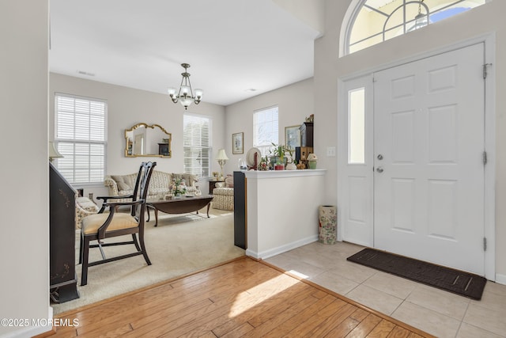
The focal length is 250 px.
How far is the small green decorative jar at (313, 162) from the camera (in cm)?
327.3
